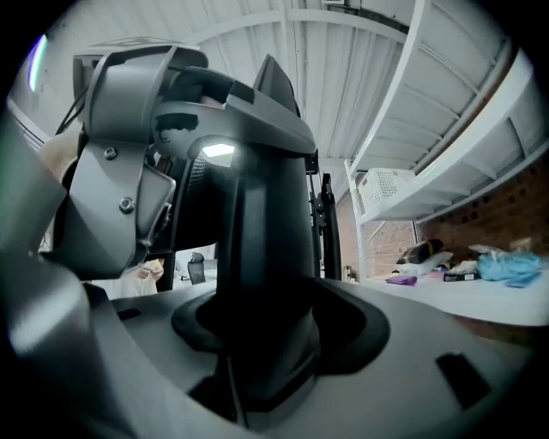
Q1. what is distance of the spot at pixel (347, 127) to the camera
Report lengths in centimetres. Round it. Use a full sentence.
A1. The spot at pixel (347, 127) appears at a camera distance of 149cm.

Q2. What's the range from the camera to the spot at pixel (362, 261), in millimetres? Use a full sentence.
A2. Along the camera's viewing axis, the spot at pixel (362, 261) is 774mm out.

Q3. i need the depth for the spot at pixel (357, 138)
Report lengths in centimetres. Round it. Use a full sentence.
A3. The spot at pixel (357, 138) appears at a camera distance of 163cm.

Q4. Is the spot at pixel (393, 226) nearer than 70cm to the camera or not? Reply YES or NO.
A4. NO.

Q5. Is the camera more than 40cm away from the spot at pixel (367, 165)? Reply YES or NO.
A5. YES.

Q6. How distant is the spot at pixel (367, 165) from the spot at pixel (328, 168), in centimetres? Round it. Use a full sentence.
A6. The direct distance between the spot at pixel (328, 168) and the spot at pixel (367, 165) works out to 148cm.

